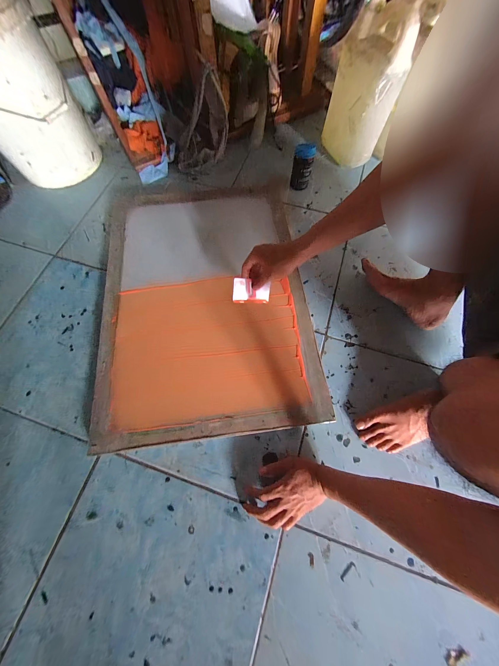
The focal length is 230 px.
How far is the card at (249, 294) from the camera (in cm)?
51.3
